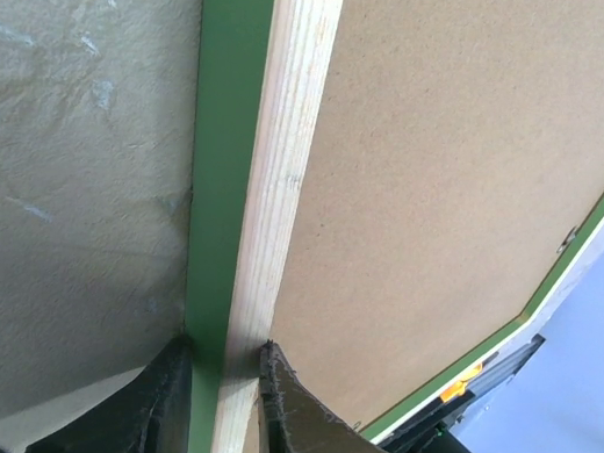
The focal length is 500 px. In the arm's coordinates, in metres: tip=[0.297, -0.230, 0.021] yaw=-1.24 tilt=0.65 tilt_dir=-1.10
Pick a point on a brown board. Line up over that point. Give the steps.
Brown board: at (503, 84)
Spot straight below the gripper: (226, 350)
Offset right in the image ~ 0.113 m
Offset up in the image ~ 0.053 m
Image right, in the arm's axes = (cos(yaw), sin(yaw)) = (cos(-1.24), sin(-1.24)) = (0.325, -0.946)
Image up, in the arm's axes = (-sin(yaw), cos(yaw)) = (0.946, 0.325)
Move = offset right * image right + offset up * image up = 0.113 * (0.325, -0.946) + 0.053 * (0.946, 0.325) = (0.087, -0.090) m
Target = tip + move = (0.297, -0.230) + (0.087, -0.090) = (0.384, -0.320) m
Distance to move = sqrt(0.087**2 + (-0.090)**2) = 0.125 m
Lined up before the move (within 0.02 m)? 0.125 >= 0.02, so no
